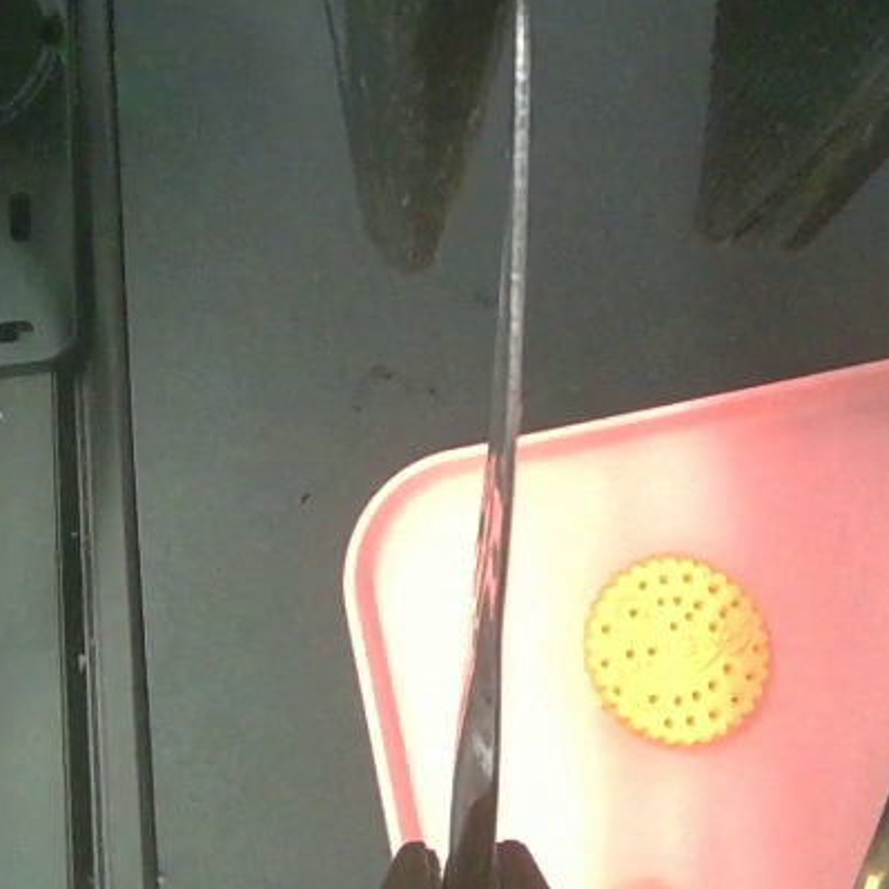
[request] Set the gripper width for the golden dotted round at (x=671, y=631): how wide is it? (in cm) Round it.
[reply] I'd put it at 5 cm.
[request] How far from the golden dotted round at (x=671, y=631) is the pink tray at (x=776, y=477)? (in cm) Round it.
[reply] Approximately 6 cm.
